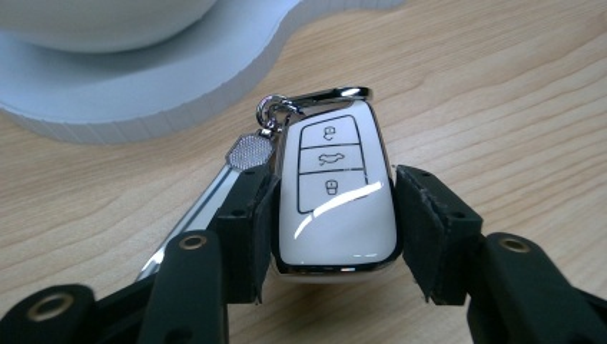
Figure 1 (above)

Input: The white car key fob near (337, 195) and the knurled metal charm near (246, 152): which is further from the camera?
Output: knurled metal charm
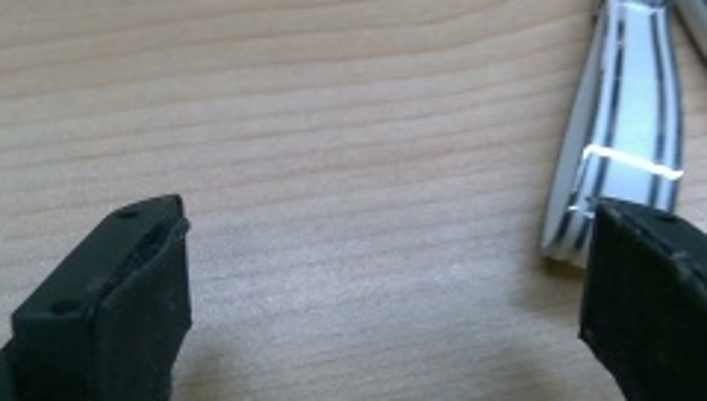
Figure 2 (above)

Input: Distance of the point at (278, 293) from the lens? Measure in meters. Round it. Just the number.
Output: 0.12
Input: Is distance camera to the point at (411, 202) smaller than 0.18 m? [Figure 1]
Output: Yes.
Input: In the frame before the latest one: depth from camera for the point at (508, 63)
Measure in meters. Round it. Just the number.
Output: 0.17
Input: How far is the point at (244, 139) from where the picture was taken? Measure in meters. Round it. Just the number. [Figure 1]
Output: 0.14
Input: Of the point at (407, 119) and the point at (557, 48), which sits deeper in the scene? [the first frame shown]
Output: point at (557, 48)
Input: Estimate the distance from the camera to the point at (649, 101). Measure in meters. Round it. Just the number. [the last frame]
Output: 0.12
